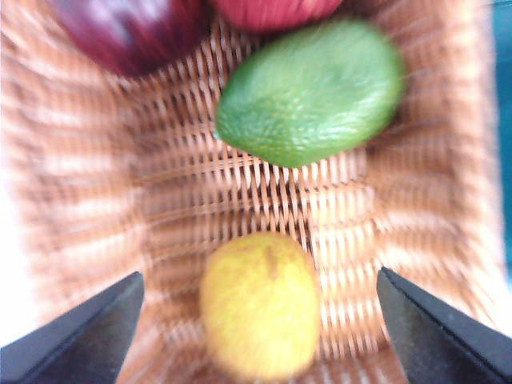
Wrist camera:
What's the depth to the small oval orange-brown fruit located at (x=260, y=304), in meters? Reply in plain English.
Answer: The camera is separated from the small oval orange-brown fruit located at (x=260, y=304) by 0.156 meters.
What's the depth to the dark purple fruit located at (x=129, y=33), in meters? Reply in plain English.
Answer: The camera is separated from the dark purple fruit located at (x=129, y=33) by 0.149 meters.
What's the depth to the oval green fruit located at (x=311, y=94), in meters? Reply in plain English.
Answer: The camera is separated from the oval green fruit located at (x=311, y=94) by 0.145 meters.
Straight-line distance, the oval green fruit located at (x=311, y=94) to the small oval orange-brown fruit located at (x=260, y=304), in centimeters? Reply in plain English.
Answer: The direct distance between the oval green fruit located at (x=311, y=94) and the small oval orange-brown fruit located at (x=260, y=304) works out to 9.0 centimeters.
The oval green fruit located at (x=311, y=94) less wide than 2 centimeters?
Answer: no
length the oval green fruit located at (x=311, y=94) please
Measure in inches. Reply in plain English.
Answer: The longest visible dimension of the oval green fruit located at (x=311, y=94) is 3.3 inches.
